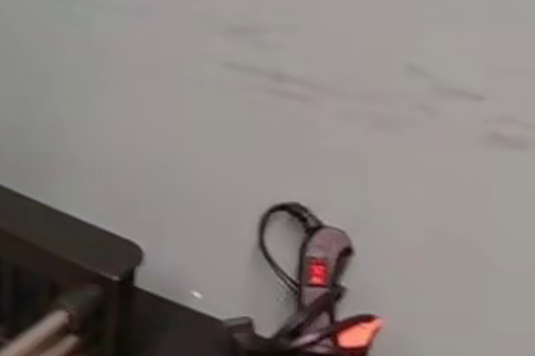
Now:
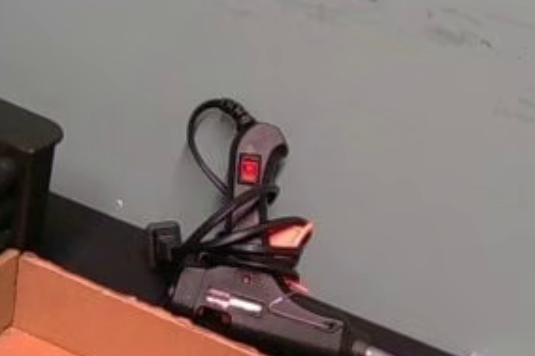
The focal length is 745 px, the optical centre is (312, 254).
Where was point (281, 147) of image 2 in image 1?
[347, 249]
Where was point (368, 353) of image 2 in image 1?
out of view
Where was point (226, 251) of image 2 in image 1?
[298, 353]
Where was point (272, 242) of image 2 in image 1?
[341, 342]
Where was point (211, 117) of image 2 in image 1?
[280, 219]
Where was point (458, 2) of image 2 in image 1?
[512, 111]
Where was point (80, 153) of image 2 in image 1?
[159, 251]
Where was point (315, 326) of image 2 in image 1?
out of view
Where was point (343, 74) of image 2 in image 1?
[404, 178]
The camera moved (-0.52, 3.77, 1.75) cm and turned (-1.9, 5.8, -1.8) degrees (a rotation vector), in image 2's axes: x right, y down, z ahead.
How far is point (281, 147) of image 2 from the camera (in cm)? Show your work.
Match in image 1: (347, 249)
Lens distortion: small
Corrected for the turn = (347, 249) rotated by (1.9, -5.8, 1.8) degrees = (272, 224)
Disparity in y = 224 - 147 = 77 px
Pixels from centre = 224 - 254 = -30 px
Depth = (focal length * move down - pixels from centre * move ahead) / disparity = (745 * 3.77 - (-30) * 1.75) / 77 = (2808.65 - (-52.5)) / 77 = 2861.15 / 77 = 37.2 cm
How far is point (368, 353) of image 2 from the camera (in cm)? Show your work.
Match in image 1: out of view, so can't triangulate
Estimated depth ~ 36.9 cm
